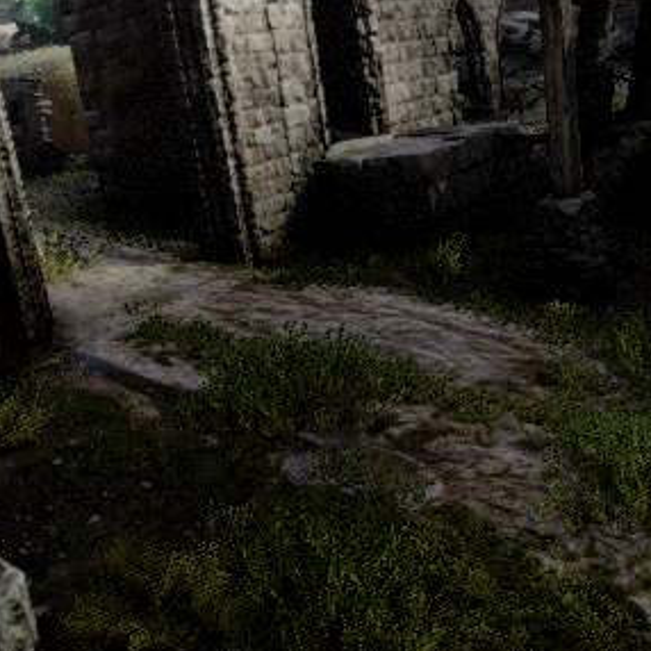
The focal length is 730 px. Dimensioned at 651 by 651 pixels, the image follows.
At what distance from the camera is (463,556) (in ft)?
17.6

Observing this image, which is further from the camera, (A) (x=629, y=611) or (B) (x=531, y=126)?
(B) (x=531, y=126)

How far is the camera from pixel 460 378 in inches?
300

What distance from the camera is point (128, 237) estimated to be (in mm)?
13390

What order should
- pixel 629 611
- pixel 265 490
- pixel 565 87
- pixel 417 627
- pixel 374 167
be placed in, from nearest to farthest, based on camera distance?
pixel 417 627 < pixel 629 611 < pixel 265 490 < pixel 565 87 < pixel 374 167

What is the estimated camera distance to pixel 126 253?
12.3 metres

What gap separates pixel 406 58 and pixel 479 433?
1036 cm

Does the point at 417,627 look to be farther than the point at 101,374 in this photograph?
No

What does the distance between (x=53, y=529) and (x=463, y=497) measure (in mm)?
3199

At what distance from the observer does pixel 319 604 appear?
14.5 ft

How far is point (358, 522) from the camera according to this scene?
5.21 metres

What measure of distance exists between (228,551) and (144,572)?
2.15 feet

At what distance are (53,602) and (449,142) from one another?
9566 mm

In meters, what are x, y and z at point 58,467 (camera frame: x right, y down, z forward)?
(-2.34, 1.19, 6.36)

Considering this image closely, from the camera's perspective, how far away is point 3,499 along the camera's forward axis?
6.27 meters

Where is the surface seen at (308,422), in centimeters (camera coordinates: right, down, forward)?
(-19, 84, 689)

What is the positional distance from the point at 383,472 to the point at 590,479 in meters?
1.55

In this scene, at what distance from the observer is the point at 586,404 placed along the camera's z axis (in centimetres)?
688

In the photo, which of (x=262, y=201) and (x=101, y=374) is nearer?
(x=101, y=374)

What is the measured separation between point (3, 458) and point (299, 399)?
2.85 m

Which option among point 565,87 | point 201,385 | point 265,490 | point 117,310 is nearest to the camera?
point 265,490

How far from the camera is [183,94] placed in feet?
34.9

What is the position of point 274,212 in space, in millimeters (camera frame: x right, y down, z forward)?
(-908, -1966, 12172)
